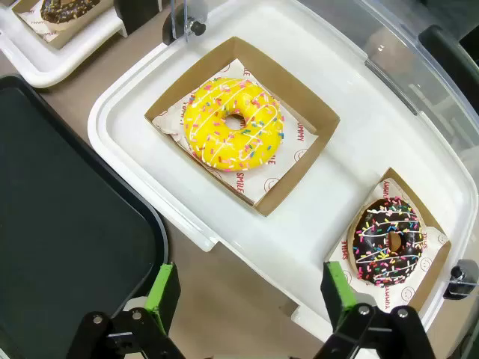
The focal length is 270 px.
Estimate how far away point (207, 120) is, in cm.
22.5
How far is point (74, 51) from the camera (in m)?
0.246
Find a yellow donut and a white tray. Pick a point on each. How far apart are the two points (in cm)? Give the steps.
Yellow donut: at (227, 149), depth ≈ 22.3 cm
White tray: at (287, 244), depth ≈ 25.3 cm
Difference across the image ≈ 10.4 cm
Depth difference = 25.3 - 22.3 = 3.0 cm
Total distance = √(difference across the image² + depth difference²) = √(10.4² + 3.0²) = 10.8 cm
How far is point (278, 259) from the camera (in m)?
0.247
